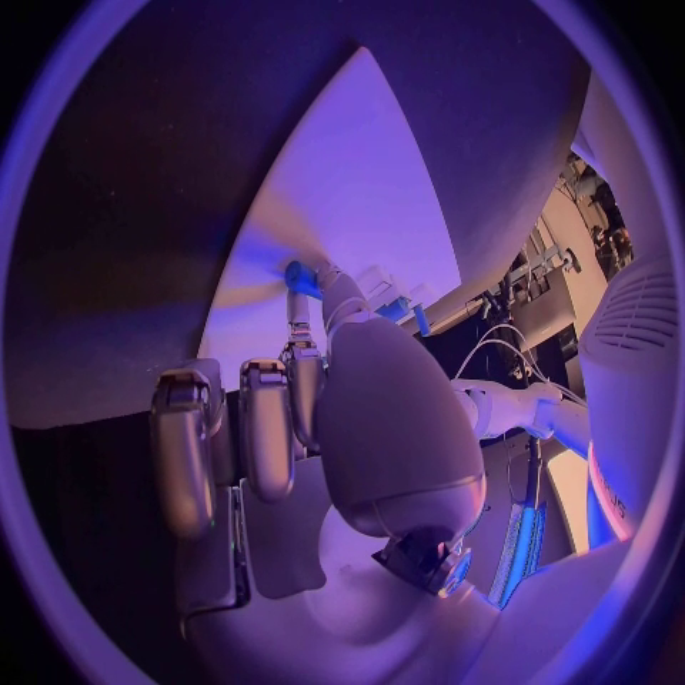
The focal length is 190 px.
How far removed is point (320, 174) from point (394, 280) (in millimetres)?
124

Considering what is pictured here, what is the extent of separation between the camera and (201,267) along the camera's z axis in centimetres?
8.4

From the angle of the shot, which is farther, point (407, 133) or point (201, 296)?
point (201, 296)

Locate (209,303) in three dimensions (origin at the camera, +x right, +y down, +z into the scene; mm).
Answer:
(-84, -21, 109)

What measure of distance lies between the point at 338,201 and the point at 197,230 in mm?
68

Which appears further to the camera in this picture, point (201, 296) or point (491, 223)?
point (491, 223)

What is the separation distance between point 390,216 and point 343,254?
3.8cm

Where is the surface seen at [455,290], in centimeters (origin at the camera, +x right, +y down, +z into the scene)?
(26.1, -9.2, 37.1)

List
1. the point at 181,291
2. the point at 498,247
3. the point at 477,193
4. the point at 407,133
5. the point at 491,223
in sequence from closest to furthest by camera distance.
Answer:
the point at 407,133 < the point at 181,291 < the point at 477,193 < the point at 491,223 < the point at 498,247

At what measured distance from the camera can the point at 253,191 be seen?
0.067 m

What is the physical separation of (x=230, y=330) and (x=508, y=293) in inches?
36.84

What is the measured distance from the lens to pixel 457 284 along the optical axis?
32.7 cm

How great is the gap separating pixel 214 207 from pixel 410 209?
4.39 inches

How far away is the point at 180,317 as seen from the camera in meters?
0.104

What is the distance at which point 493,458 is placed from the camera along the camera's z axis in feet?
6.824

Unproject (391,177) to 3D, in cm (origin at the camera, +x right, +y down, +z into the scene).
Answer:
(2.8, -6.8, 8.3)

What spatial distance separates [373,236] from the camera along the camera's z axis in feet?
0.395

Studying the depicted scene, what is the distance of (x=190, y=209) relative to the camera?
0.057 m

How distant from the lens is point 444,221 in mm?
134

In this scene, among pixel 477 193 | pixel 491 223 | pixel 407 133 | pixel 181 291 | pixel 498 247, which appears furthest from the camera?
pixel 498 247

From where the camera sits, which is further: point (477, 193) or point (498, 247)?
point (498, 247)

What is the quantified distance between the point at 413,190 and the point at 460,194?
52mm

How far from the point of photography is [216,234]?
0.244 ft
